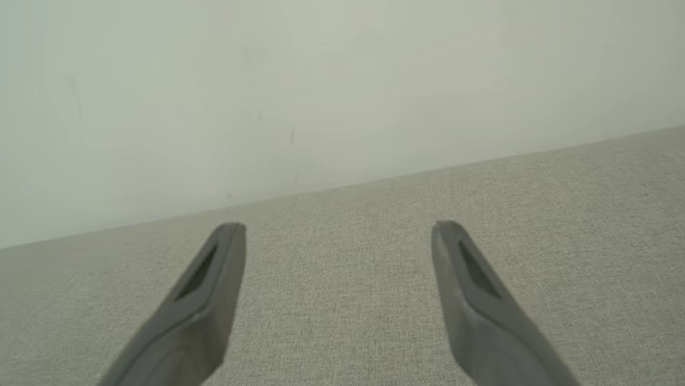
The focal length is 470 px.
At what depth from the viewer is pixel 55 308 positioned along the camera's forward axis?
14.75 inches

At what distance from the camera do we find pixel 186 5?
53.8 centimetres

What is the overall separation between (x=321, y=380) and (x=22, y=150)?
24.82 inches

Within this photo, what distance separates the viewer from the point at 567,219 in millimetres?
310

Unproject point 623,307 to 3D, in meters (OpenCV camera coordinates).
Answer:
(0.144, 0.059, 0.238)

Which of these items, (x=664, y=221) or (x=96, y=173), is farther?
(x=96, y=173)

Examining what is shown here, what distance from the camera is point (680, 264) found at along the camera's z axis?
0.253m

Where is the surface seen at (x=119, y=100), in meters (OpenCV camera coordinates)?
(-0.287, -0.120, 0.609)

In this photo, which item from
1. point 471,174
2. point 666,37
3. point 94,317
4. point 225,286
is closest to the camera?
point 225,286

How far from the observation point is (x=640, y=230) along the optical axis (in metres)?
0.283

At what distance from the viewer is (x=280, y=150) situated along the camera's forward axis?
61.9 cm

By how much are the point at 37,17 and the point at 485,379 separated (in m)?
0.672

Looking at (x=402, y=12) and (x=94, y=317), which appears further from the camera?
(x=402, y=12)

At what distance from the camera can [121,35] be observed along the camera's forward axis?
565 mm

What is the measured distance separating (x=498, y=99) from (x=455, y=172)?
184 millimetres

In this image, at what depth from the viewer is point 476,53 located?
1.726 ft

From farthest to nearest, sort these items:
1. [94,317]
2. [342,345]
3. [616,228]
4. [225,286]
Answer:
1. [94,317]
2. [616,228]
3. [342,345]
4. [225,286]

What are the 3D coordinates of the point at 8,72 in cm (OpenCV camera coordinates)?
(-43.4, -15.7, 60.9)

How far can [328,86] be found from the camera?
56.7cm

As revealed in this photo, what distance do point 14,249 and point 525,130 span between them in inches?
23.82

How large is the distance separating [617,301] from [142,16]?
1.819 feet

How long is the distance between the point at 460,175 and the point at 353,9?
0.236m
